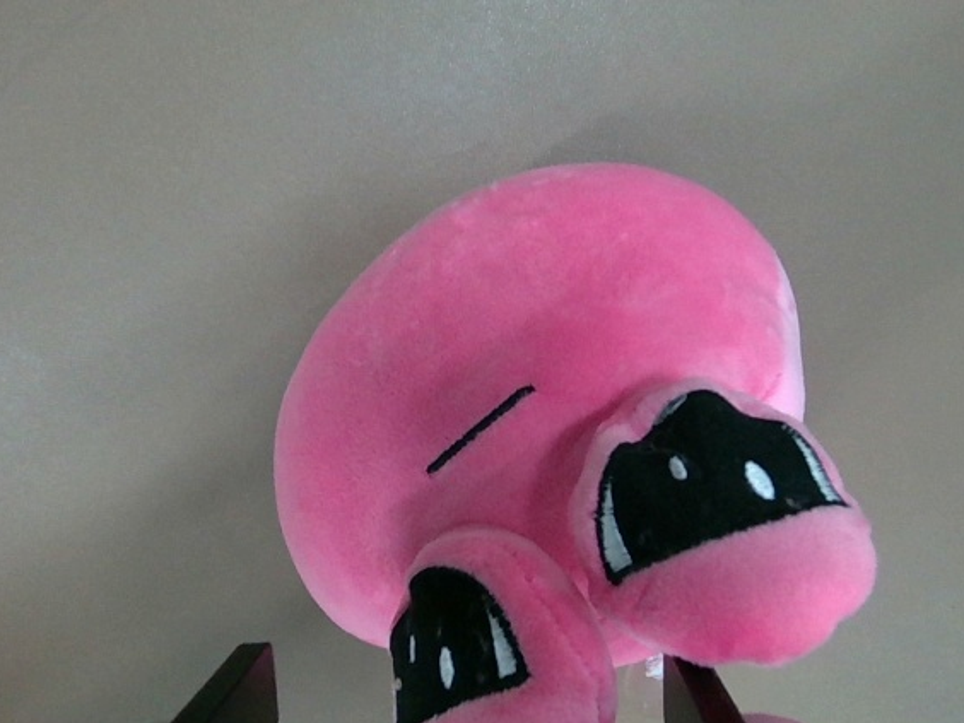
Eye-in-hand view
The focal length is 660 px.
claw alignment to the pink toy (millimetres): right by 20, then up by 47
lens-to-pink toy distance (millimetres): 152
